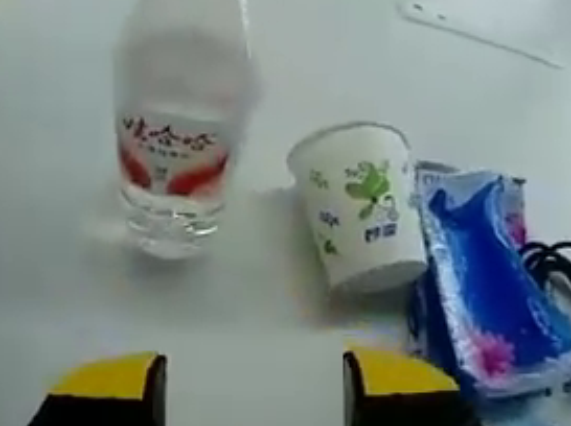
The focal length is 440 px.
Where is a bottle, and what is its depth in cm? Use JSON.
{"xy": [183, 84], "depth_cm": 14.3}
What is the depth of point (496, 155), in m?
0.358
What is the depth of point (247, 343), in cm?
21.3
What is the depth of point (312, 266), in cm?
25.0
